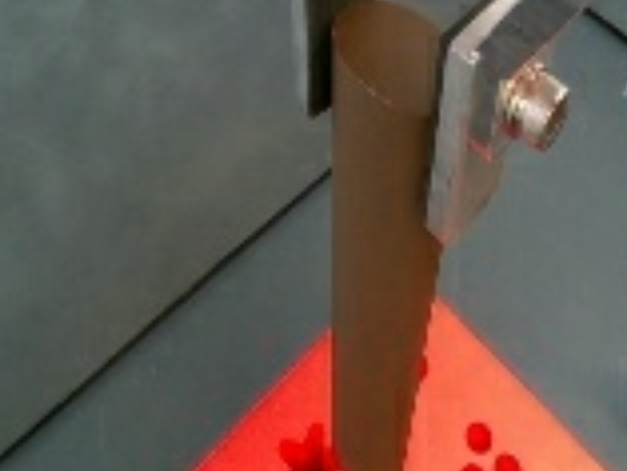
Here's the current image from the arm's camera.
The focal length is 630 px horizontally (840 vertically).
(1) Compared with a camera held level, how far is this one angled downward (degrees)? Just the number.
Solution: 50
